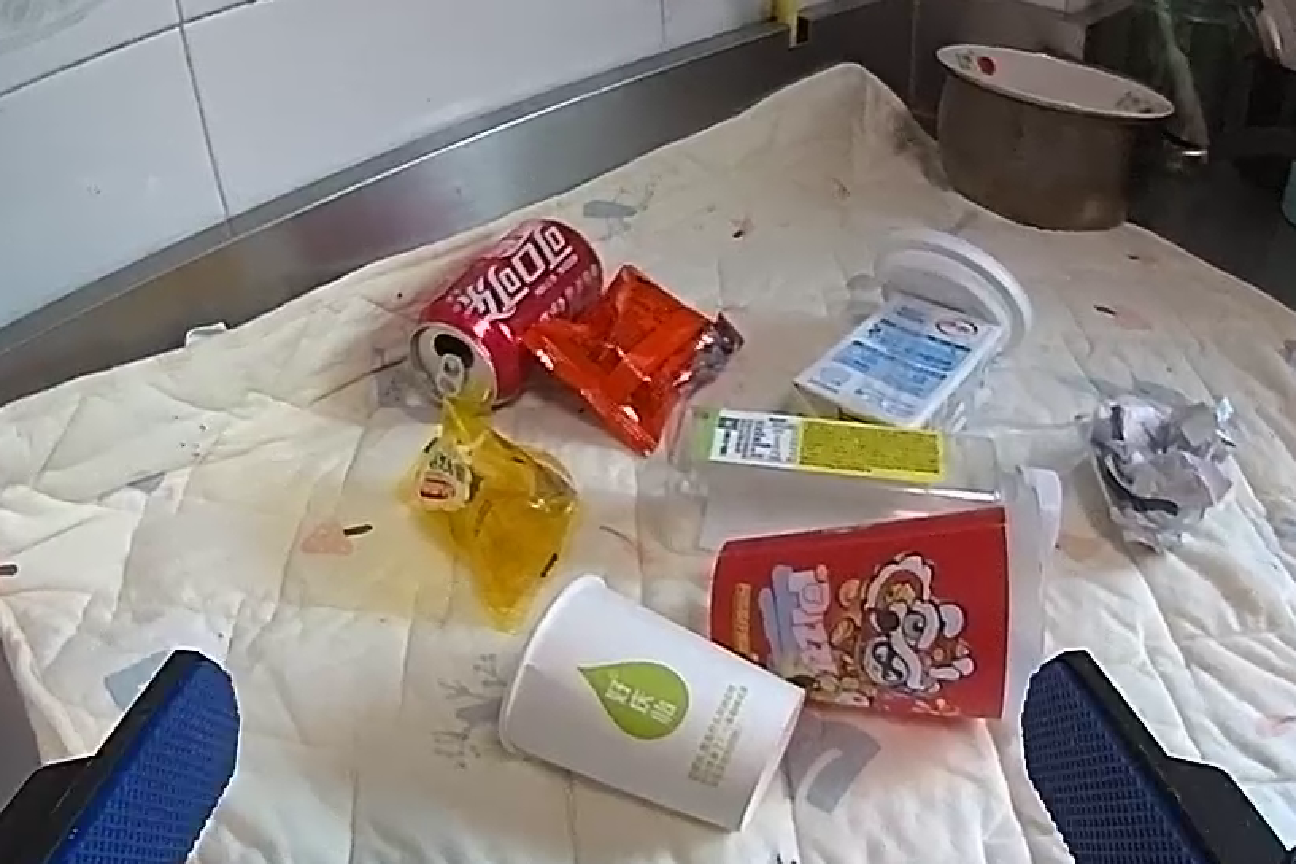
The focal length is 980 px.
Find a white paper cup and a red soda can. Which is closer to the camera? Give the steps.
White paper cup: at (634, 702), depth ≈ 29.3 cm
Red soda can: at (545, 272), depth ≈ 51.6 cm
Depths: 29.3 < 51.6
Closer to the camera: white paper cup
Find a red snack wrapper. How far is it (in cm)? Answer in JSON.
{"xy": [634, 351], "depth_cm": 48.6}
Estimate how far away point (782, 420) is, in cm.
40.8
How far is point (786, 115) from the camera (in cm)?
72.2
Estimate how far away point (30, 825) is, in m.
0.074
